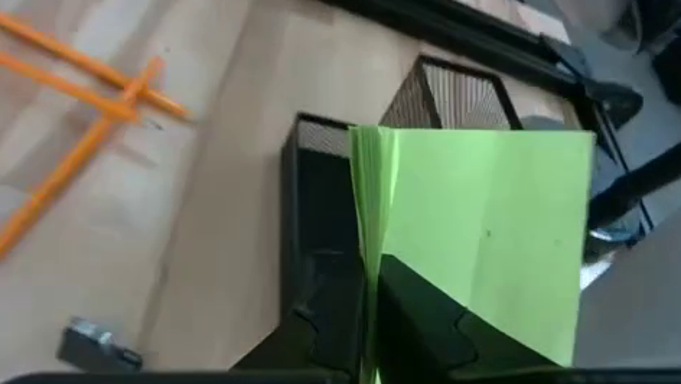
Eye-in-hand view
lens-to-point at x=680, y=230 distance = 215 mm
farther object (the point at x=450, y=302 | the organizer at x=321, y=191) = the organizer at x=321, y=191
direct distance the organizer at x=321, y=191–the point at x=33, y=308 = 165 mm
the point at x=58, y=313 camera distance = 205 mm
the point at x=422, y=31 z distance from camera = 462 mm
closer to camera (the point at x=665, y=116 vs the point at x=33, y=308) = the point at x=33, y=308
